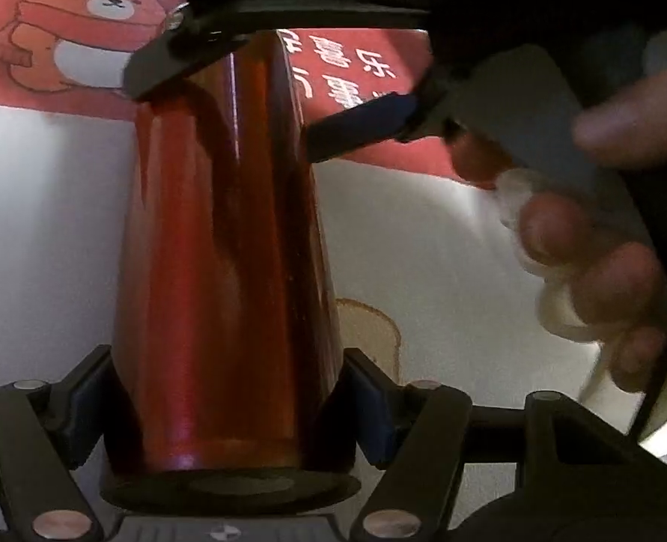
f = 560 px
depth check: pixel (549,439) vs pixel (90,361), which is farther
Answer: Between pixel (549,439) and pixel (90,361), the object deeper in the scene is pixel (90,361).
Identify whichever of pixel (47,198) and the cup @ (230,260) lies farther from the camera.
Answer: Of pixel (47,198) and the cup @ (230,260), the camera is farther from pixel (47,198).
